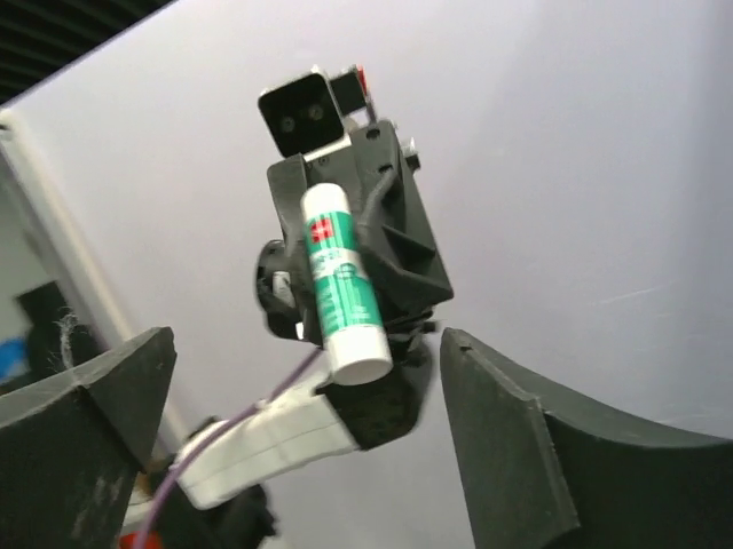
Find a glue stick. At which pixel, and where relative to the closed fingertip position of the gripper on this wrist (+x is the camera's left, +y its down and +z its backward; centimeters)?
[343,286], offset (-1.1, -1.5, -1.6)

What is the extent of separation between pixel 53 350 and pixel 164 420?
0.260 m

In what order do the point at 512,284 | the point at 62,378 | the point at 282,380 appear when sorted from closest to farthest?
the point at 62,378 < the point at 512,284 < the point at 282,380

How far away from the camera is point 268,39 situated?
0.657 meters

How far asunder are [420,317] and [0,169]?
28.39 inches

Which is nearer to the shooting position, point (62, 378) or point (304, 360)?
point (62, 378)

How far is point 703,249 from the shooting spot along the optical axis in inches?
26.46

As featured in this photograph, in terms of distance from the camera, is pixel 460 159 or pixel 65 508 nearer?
pixel 65 508

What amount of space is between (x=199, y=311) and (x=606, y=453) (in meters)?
0.736

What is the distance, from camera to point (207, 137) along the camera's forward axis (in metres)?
0.689

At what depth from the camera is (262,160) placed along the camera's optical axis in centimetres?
69.0

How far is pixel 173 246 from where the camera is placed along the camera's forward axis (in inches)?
28.56

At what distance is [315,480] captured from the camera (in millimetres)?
791

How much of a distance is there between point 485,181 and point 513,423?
609 mm

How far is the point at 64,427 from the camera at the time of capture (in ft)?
0.277

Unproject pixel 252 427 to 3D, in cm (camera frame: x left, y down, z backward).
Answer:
(9.0, 12.0, -38.3)

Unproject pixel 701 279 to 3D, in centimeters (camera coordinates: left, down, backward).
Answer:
(-43.9, 0.7, -68.1)

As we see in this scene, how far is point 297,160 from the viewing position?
261 mm
